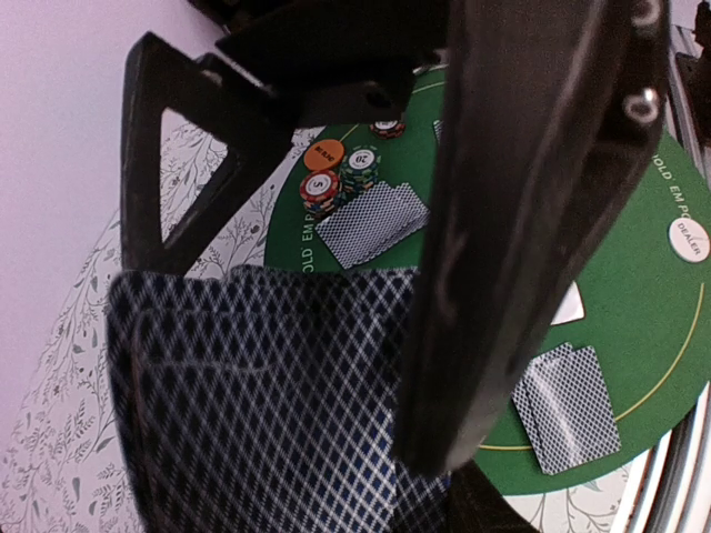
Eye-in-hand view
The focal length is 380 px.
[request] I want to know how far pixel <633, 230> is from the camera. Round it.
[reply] 0.28m
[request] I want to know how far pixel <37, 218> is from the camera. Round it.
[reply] 0.40m
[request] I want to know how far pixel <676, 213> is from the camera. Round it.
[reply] 0.27m
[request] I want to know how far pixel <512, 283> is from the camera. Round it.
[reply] 0.03m
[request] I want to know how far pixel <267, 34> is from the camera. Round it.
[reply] 0.09m
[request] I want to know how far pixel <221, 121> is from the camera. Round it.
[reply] 0.11m
